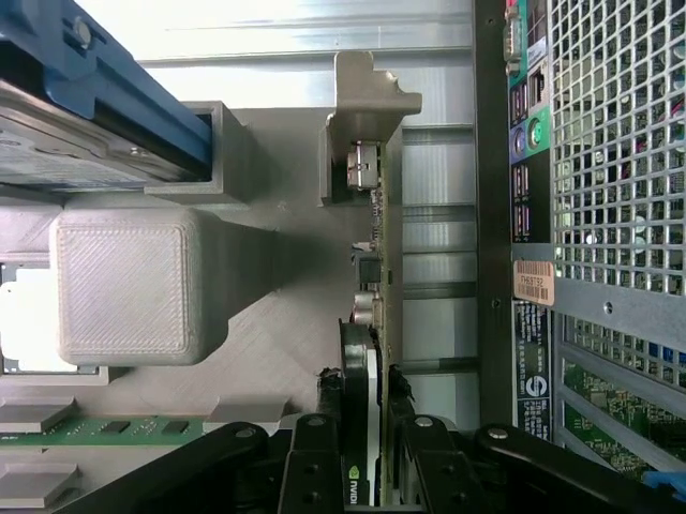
* **farther of the silver bracket near (371, 103) and point (76, 298):** The silver bracket near (371, 103)
* **depth reading for point (221, 351):** 8.4 inches
* **the silver bracket near (371, 103)–point (76, 298) distance:** 3.2 inches
* **nearer of point (268, 41) and point (635, 348):** Point (635, 348)
* **depth of point (416, 466):** 3.3 inches
* **sensor-to-point (163, 401) distance:** 8.5 inches
* **range to point (442, 85):** 8.4 inches
* **3D dist point (163, 401) to point (268, 41):** 7.6 inches
